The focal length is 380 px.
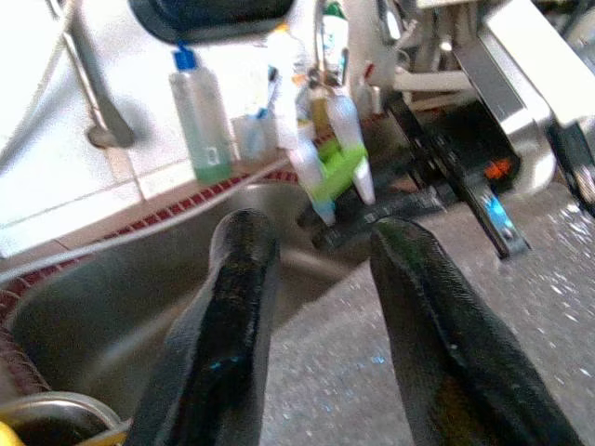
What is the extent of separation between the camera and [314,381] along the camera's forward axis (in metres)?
0.213

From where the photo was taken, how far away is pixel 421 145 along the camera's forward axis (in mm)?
184

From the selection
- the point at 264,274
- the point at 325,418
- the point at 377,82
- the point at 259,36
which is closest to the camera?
the point at 264,274

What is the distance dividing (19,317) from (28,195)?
168 mm

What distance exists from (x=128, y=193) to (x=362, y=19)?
64.0cm

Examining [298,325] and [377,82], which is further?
[377,82]

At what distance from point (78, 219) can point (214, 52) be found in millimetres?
350

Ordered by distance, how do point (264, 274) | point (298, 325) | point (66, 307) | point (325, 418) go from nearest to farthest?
1. point (264, 274)
2. point (325, 418)
3. point (298, 325)
4. point (66, 307)

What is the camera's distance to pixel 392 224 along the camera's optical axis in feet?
0.314

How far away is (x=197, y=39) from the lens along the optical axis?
58.8cm

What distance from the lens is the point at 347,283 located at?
10.78 inches

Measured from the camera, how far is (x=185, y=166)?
2.092ft

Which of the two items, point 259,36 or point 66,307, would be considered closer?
point 66,307

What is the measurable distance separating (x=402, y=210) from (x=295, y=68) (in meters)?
0.565

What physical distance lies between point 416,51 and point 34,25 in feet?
2.556

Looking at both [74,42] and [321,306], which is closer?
[321,306]

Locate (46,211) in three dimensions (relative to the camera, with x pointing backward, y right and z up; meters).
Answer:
(-0.490, -0.337, 0.014)

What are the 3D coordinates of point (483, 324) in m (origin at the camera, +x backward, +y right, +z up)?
(-0.062, 0.030, -0.017)

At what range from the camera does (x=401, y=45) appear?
0.911m

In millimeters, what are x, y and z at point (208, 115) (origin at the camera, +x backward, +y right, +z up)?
(-581, -144, 166)

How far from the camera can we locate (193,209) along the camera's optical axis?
0.549 m

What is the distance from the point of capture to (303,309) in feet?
0.860

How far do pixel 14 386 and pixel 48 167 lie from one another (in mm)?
301
